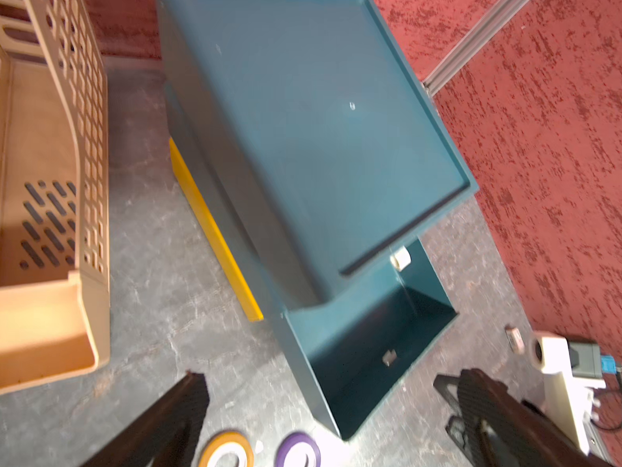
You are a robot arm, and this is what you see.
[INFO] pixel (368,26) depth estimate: 237 mm
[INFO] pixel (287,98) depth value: 175 mm
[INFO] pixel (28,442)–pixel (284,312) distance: 246 mm
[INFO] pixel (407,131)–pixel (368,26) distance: 102 mm
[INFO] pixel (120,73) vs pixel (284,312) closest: Pixel (284,312)
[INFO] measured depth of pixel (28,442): 247 mm
